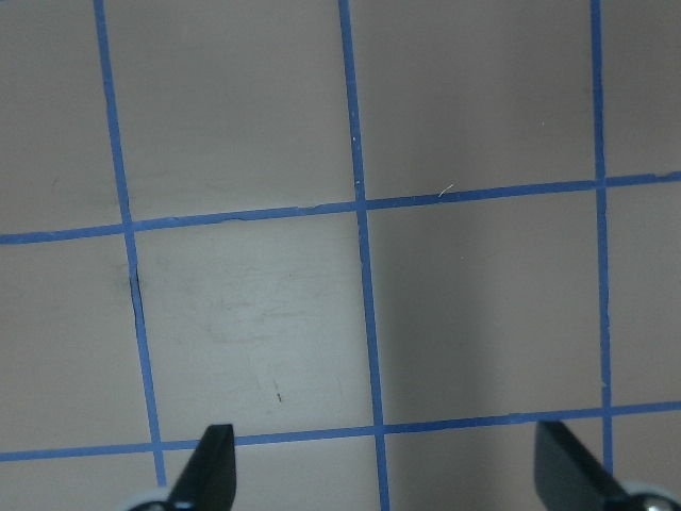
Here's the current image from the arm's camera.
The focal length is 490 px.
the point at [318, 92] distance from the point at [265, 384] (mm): 306
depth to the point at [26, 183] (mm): 502
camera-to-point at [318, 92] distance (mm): 488
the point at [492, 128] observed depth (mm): 488
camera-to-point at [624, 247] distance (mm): 498
